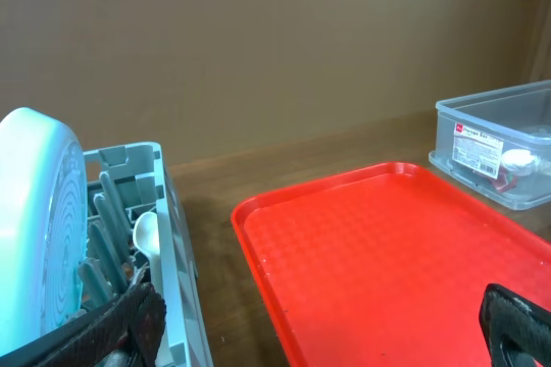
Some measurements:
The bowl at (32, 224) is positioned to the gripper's left.
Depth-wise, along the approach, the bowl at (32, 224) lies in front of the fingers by 5 cm.
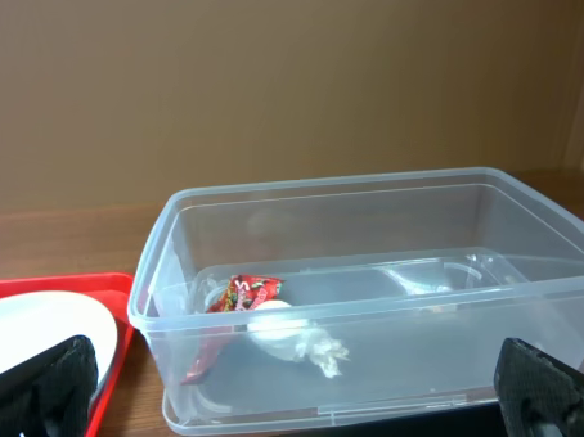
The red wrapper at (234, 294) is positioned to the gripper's left.
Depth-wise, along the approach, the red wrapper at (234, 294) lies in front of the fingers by 24 cm.
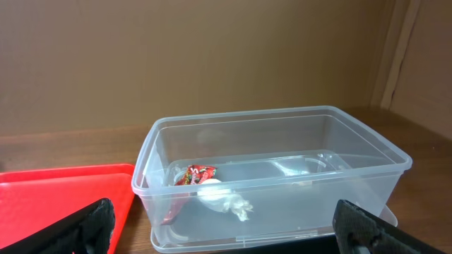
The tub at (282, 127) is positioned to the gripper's right.
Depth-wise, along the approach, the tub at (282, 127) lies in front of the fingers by 30 cm.
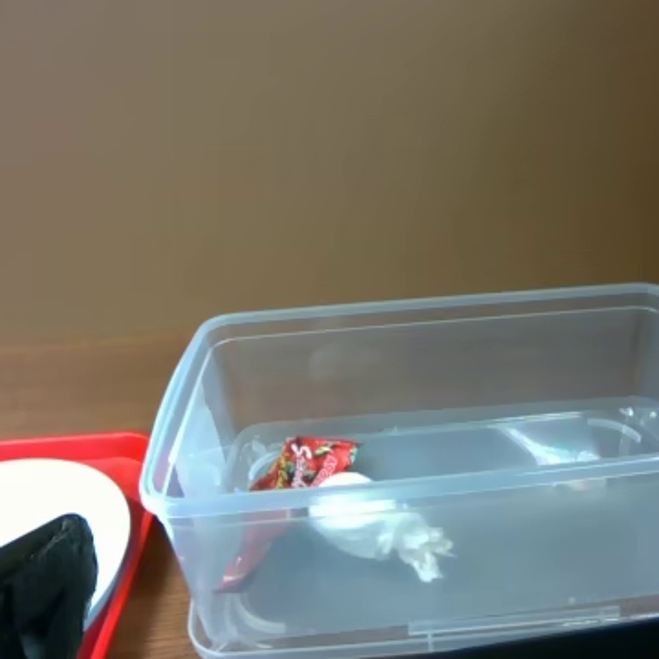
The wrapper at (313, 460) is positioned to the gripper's left.
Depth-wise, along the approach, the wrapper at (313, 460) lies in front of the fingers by 24 cm.
